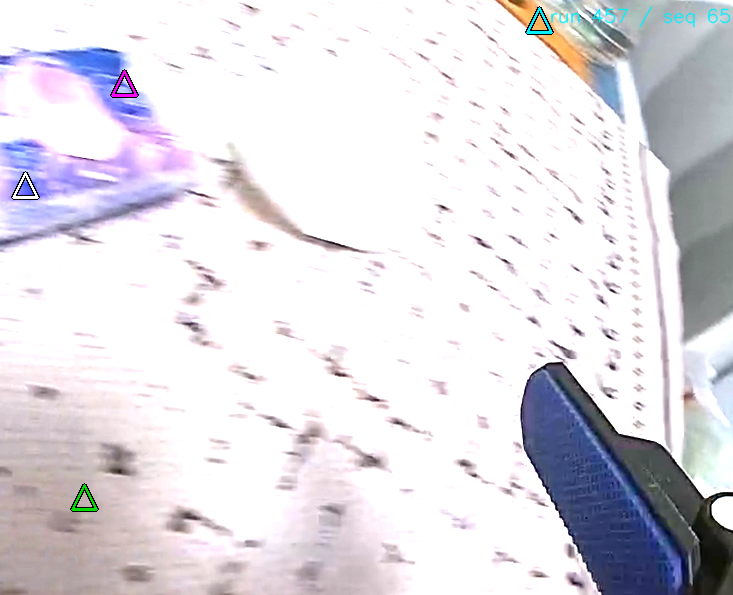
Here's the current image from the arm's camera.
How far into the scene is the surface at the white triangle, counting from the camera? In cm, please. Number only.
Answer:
14.8
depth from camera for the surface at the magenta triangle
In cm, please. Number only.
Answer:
19.3
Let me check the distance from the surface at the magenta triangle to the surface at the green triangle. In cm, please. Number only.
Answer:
12.3
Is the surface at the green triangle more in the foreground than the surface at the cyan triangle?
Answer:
Yes.
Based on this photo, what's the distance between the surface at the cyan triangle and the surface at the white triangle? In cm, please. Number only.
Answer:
53.6
